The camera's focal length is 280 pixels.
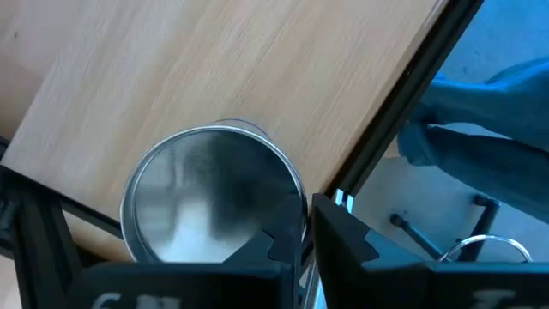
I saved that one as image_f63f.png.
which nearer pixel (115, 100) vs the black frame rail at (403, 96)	Pixel (115, 100).
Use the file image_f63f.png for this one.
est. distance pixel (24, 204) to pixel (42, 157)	1.2 in.
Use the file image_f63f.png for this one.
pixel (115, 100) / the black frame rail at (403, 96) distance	8.9 in.
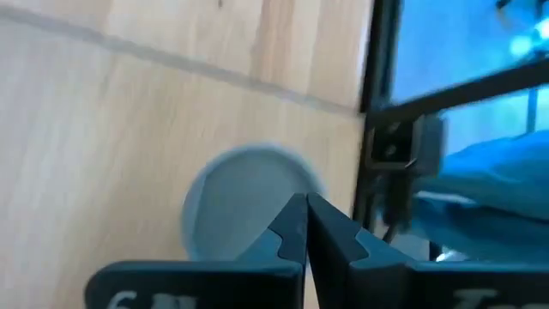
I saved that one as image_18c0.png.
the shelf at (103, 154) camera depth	5.1 in.
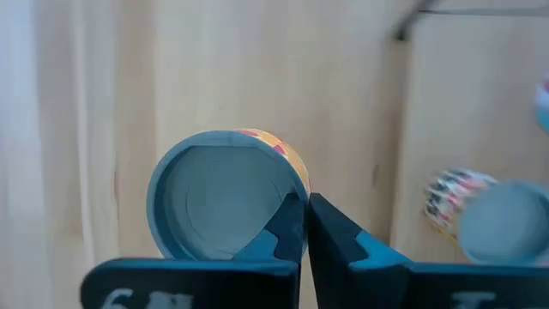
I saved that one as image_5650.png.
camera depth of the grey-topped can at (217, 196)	4.8 in.
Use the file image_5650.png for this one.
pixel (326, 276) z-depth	3.0 in.
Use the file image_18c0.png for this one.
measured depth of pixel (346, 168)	6.9 in.
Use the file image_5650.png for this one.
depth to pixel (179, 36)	11.5 in.
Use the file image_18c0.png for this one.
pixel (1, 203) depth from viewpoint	4.6 in.
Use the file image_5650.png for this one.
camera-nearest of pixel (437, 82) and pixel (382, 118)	Pixel (437, 82).
